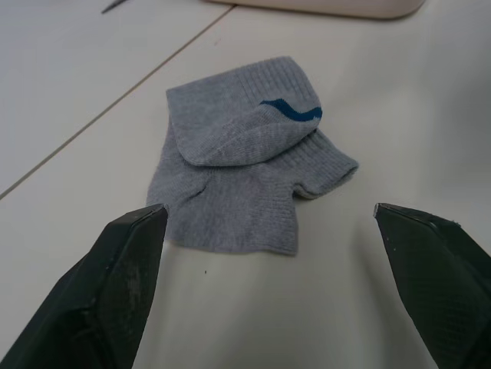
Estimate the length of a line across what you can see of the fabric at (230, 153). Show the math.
True span ≈ 9.5 cm
Opposite edges: (162, 151), (351, 158)
Apparent span = √((351 - 162)² + (158 - 151)²) = 189 px
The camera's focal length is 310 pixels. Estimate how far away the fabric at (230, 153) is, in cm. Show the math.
Depth = focal length · true span / apparent span = 310 · 9.5 / 189 = 15.6 cm
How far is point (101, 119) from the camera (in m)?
0.199
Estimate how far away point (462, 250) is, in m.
0.065
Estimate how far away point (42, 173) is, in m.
0.174
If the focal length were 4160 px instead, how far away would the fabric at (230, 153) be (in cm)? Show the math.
Depth = focal length · true span / apparent span = 4160 · 9.5 / 189 = 209.1 cm
